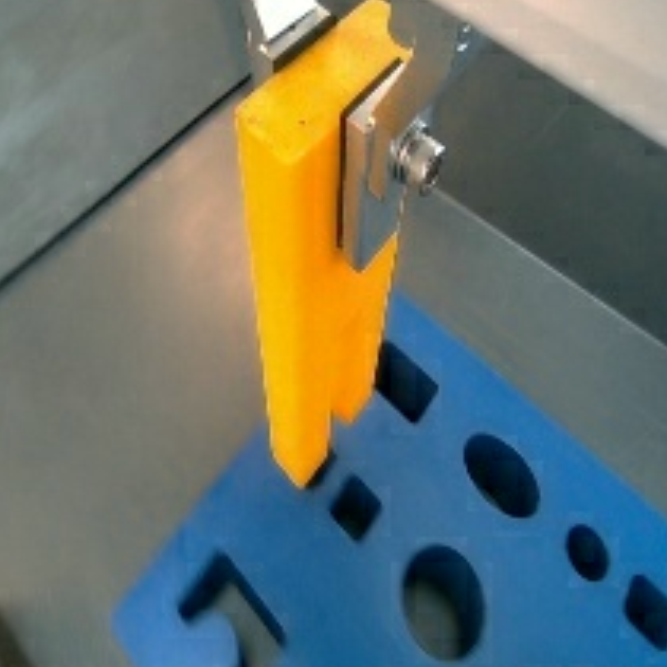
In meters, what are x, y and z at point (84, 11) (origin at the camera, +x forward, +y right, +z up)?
(0.427, -0.226, 0.220)

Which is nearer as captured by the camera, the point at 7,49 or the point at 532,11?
the point at 532,11

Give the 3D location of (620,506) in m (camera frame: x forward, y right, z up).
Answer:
(0.286, 0.160, -0.072)

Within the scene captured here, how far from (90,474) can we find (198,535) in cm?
11.0

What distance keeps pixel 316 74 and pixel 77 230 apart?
375 mm

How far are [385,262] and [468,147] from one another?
0.980 feet

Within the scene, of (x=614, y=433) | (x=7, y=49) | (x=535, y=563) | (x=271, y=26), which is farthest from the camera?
(x=7, y=49)

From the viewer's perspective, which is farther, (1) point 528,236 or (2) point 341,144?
(1) point 528,236

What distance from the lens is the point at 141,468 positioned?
330 millimetres

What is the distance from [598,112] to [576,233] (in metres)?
0.073

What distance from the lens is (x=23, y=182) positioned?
0.398 metres

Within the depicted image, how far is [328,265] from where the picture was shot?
0.472 feet

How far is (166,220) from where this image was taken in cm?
43.1

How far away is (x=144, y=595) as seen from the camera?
0.819 ft

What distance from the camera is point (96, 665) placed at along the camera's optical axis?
10.94 inches

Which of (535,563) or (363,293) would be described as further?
(535,563)

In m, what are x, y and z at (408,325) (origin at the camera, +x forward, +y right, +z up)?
(0.334, 0.049, 0.004)

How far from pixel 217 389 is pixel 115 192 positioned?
0.193 m

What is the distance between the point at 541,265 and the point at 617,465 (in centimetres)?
13.8

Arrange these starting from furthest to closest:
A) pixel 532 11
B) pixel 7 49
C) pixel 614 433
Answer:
pixel 7 49 → pixel 614 433 → pixel 532 11

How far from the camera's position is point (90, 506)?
31.7 cm

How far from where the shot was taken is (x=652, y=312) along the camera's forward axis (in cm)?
39.7

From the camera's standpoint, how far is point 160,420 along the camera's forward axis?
34.7 cm
